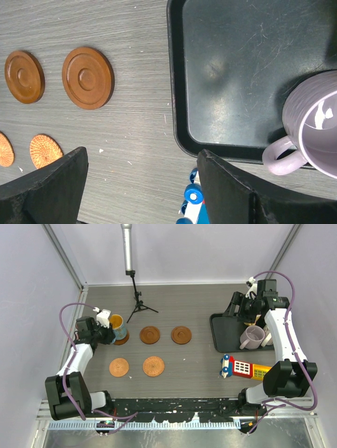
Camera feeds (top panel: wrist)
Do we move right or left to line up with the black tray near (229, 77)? right
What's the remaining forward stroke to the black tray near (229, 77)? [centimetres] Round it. roughly 16 cm
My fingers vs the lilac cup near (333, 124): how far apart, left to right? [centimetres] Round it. right: 23 cm
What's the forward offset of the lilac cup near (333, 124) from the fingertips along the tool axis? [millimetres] roughly 89 mm
